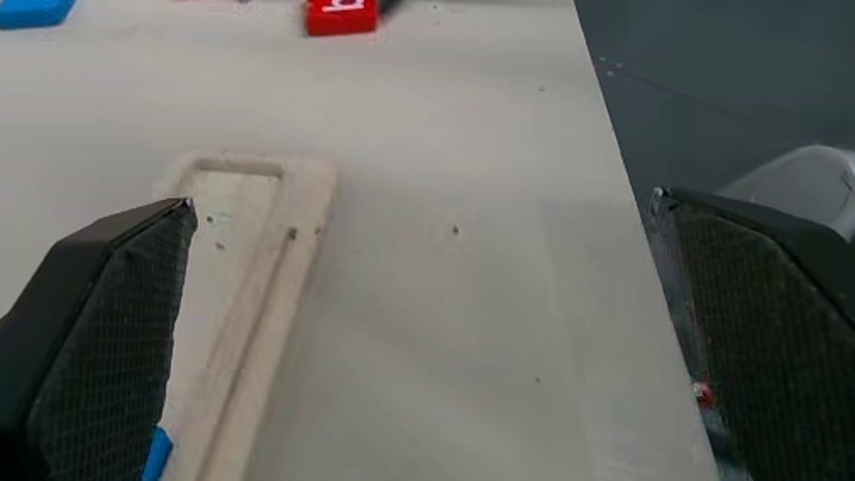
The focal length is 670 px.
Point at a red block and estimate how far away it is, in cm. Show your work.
Pixel: (337, 9)
Opposite edges: (307, 11), (376, 6)
Apparent size = sqrt((376 - 307)^2 + (11 - 6)^2) = 69 px
True size ≈ 3.0 cm
Depth = focal length * true size / apparent size = 670 * 3.0 / 69 = 29.1 cm
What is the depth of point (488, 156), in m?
0.233
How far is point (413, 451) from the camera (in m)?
0.158
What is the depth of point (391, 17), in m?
0.302
